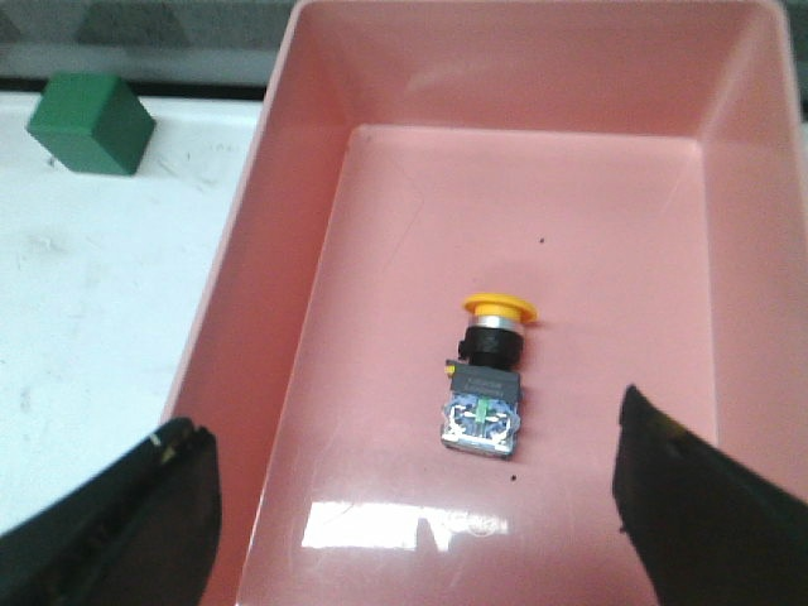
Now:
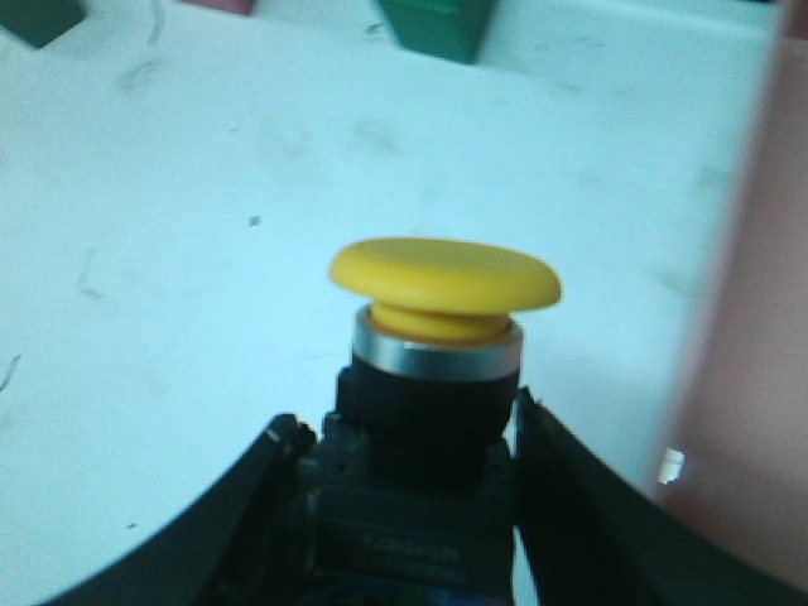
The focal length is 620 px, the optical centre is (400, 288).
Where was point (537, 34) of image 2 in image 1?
[183, 148]
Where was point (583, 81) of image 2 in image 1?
[220, 176]
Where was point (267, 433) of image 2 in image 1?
on the gripper
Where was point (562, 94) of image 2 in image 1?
[204, 188]
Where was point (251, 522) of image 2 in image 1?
on the gripper
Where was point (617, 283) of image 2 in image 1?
hidden
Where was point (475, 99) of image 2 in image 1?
[134, 201]
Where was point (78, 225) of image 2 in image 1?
out of view
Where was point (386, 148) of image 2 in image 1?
[58, 252]
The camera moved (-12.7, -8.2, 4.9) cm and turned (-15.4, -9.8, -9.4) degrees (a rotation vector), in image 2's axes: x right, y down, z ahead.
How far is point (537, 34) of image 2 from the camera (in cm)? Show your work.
Match in image 1: (183, 148)
Lens distortion: small
Corrected for the turn = (183, 148) rotated by (15.4, 9.8, 9.4) degrees = (321, -61)
Disparity in x = 321 − 537 = -216 px
Pixels from centre = 321 − 400 = -79 px
Depth = (focal length × move right − pixels from centre × move ahead) / disparity = (620 × (-12.7) − (-79) × 4.9) / (-216) = (-7874 − (-387.1)) / (-216) = -7486.9 / (-216) = 34.7 cm
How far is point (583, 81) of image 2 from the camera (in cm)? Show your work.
Match in image 1: (220, 176)
Lens distortion: small
Corrected for the turn = (220, 176) rotated by (15.4, 9.8, 9.4) degrees = (355, -24)
Disparity in x = 355 − 583 = -228 px
Pixels from centre = 355 − 400 = -45 px
Depth = (focal length × move right − pixels from centre × move ahead) / disparity = (620 × (-12.7) − (-45) × 4.9) / (-228) = (-7874 − (-220.5)) / (-228) = -7653.5 / (-228) = 33.6 cm
